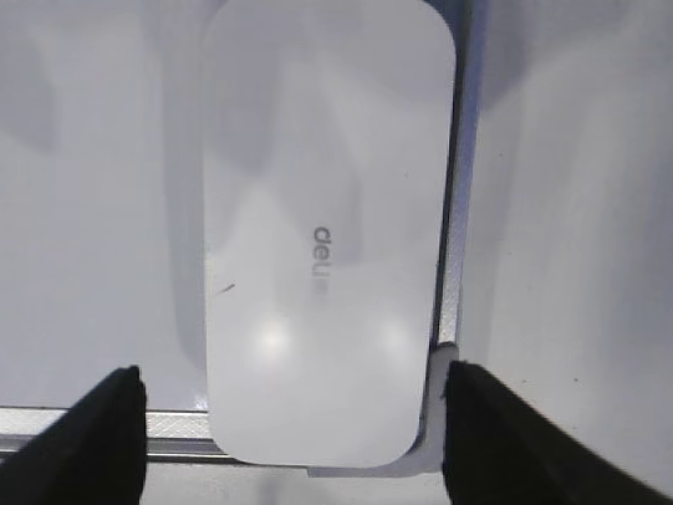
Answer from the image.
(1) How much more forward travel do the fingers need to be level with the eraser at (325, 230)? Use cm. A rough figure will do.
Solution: 5 cm
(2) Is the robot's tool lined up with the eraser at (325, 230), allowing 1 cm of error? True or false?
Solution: false
